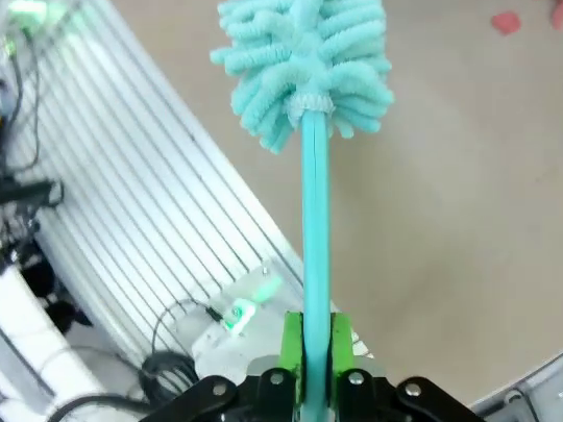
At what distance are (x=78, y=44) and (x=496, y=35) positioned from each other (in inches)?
25.42

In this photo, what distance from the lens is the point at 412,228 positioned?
1.235 feet

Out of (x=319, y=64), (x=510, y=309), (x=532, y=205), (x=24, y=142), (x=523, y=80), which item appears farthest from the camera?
(x=24, y=142)

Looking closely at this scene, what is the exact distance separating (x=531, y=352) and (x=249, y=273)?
16.59 inches

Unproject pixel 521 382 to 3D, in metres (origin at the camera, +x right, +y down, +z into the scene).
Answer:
(0.980, 0.696, 1.199)

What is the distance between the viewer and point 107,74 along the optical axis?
1.848 ft

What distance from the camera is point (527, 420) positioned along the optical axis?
1067 mm

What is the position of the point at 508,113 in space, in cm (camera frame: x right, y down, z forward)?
(22.9, -10.2, 32.5)

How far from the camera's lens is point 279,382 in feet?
0.33

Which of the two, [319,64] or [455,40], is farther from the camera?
[455,40]

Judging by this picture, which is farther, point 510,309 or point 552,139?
point 510,309

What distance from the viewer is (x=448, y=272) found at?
37.8 centimetres

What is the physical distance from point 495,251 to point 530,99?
167 millimetres

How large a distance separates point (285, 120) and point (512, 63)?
1.020ft

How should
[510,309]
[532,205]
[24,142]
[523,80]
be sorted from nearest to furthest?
[523,80] → [532,205] → [510,309] → [24,142]

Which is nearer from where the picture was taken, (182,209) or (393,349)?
(393,349)

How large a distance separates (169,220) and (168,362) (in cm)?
28.0

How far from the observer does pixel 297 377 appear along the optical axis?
0.11 m

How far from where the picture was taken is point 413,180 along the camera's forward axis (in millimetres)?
365

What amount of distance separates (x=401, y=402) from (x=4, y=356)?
909 millimetres

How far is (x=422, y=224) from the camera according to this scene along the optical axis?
37.3 cm

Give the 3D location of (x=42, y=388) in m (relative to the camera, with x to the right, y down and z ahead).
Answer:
(-0.526, 0.380, 0.638)

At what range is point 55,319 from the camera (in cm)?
64.0
